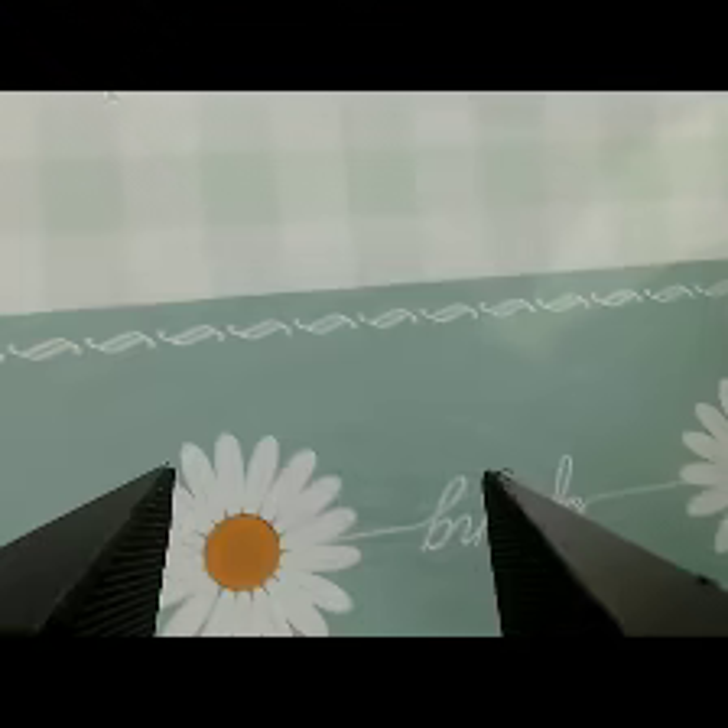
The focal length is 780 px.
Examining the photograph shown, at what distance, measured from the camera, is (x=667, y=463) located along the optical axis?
0.449m

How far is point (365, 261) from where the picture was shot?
1.372ft

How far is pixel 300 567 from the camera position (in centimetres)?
39.0

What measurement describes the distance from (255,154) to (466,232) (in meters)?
0.123

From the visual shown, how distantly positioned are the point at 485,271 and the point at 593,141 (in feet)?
0.352

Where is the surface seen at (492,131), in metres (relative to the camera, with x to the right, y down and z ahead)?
(0.087, -0.140, 0.444)

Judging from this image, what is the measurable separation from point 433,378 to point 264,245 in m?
0.114

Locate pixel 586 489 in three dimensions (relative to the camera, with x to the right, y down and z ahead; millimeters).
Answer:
(138, 63, 435)

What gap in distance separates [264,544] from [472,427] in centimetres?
12.7

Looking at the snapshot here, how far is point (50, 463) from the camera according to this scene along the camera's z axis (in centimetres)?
36.9

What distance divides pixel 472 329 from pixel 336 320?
0.077 metres

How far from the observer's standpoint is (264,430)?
1.295 feet

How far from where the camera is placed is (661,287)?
0.460 meters

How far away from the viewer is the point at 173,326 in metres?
0.390

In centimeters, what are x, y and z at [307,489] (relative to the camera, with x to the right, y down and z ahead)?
(-1.6, 5.7, 39.6)

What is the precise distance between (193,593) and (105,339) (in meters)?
0.130

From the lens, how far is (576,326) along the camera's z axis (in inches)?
17.50

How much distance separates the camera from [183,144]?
15.82 inches
